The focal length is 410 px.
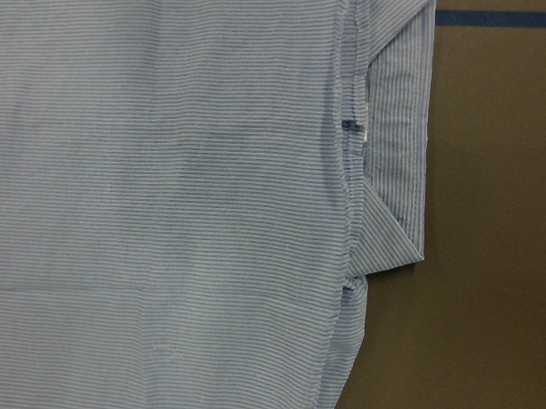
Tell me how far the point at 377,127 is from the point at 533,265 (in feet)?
0.410

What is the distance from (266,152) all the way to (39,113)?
0.519ft

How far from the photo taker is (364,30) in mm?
254

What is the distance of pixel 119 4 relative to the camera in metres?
0.274

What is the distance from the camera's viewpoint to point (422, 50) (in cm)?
25.5

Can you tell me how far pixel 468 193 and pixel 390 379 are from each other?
0.124 metres

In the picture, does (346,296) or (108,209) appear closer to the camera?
(346,296)

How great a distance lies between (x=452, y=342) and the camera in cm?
25.2

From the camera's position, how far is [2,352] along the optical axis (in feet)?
0.909

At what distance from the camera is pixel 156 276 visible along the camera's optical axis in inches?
10.45

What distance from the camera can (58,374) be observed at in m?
0.272

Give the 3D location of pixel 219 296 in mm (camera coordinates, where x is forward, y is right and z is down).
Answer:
(259, -33, 58)

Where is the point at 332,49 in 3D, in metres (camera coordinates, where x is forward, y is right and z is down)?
(0.257, 0.037, -0.097)

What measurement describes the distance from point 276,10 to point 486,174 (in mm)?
168

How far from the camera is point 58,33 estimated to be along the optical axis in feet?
0.919

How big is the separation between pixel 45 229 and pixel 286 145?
171 millimetres

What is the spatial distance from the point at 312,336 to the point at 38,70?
0.252m

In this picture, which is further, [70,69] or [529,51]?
[70,69]

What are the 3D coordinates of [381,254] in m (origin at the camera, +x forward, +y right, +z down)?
(0.246, 0.064, 0.030)

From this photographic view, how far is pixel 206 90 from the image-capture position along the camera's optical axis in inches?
10.25
